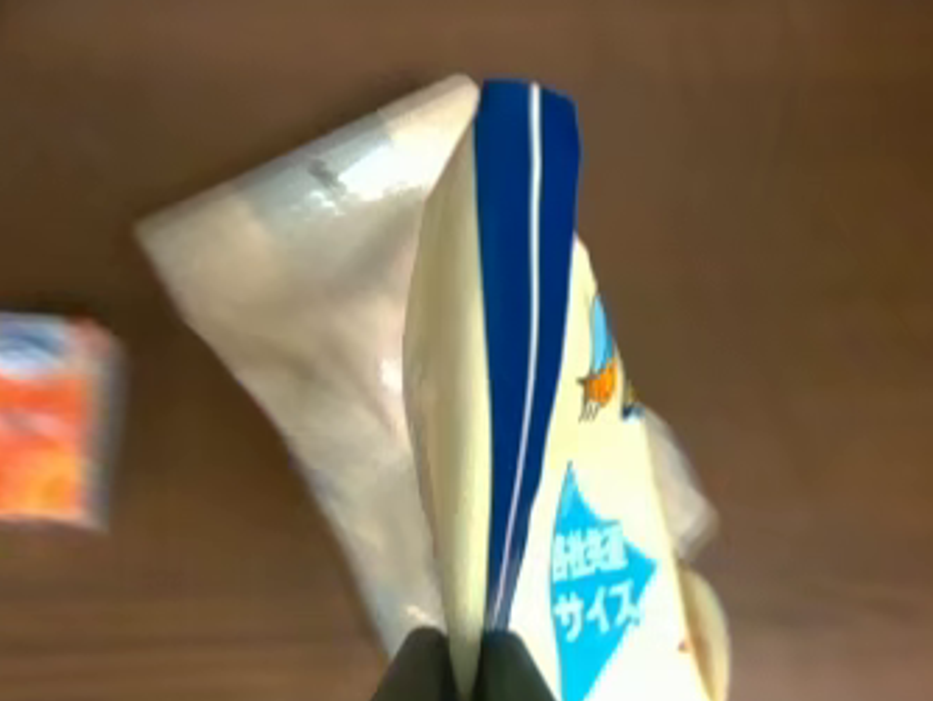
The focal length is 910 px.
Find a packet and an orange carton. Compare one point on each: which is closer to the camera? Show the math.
Packet: pixel (501, 425), depth ≈ 9.7 cm
Orange carton: pixel (29, 375), depth ≈ 33.4 cm
Comparison: 9.7 < 33.4
Answer: packet
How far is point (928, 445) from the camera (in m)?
0.425
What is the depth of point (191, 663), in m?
0.350
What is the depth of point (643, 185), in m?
0.438
